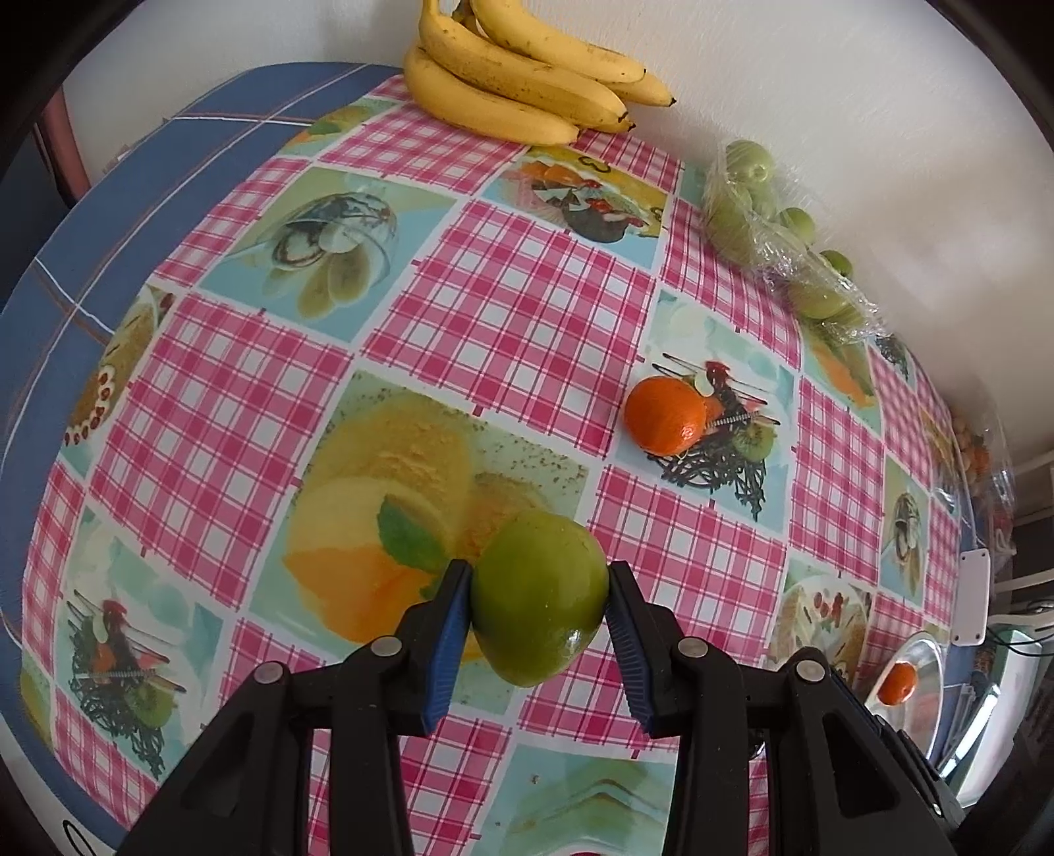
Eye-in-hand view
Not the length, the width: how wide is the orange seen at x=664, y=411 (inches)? 1.4
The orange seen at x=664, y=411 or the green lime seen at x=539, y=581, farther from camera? orange
